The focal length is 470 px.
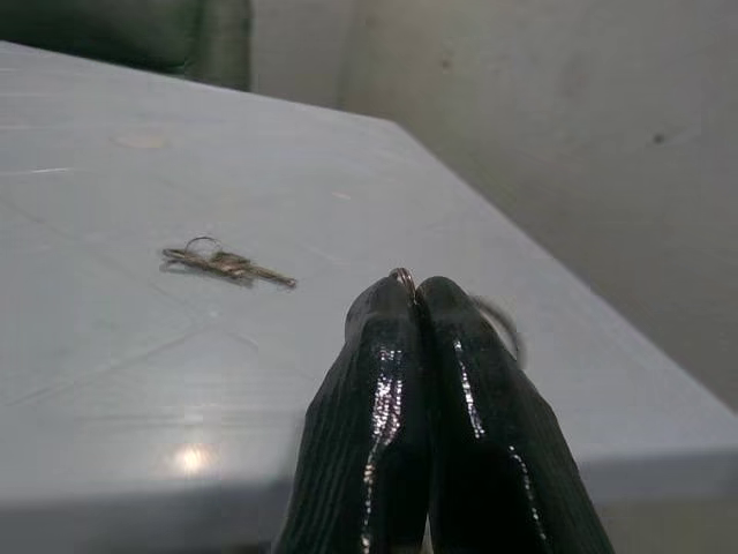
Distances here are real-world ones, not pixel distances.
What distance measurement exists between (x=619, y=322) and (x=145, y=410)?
1.098ft

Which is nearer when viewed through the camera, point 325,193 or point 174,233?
point 174,233

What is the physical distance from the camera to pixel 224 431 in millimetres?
195

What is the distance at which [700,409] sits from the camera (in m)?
0.288

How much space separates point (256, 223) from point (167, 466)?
21.4cm

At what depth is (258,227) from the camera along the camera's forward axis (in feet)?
1.156

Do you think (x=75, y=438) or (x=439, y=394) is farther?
(x=75, y=438)

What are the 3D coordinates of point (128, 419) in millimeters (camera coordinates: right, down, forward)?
(-97, 59, 189)

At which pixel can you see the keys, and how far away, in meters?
[224, 263], 0.295 meters

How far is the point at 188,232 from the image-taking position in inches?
12.69

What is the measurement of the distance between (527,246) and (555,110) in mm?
448

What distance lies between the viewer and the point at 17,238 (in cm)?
27.6

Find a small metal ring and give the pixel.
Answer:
[403, 276]

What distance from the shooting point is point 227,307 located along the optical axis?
0.262m

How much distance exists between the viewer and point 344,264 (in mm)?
333

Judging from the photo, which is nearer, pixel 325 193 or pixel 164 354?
pixel 164 354

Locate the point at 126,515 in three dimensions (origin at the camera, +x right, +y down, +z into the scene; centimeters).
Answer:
(-8.4, 8.4, 16.2)

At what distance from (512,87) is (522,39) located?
83 mm

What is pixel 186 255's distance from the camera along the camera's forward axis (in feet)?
0.968
